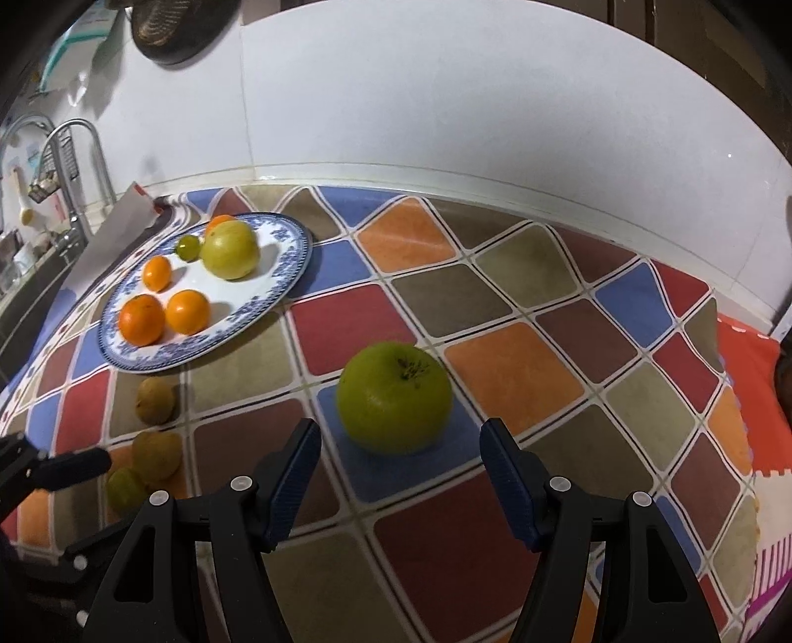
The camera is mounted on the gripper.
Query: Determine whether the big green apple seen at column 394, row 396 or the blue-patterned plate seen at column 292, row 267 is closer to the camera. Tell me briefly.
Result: Closer: the big green apple
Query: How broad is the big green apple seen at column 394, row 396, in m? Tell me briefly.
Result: roughly 0.047 m
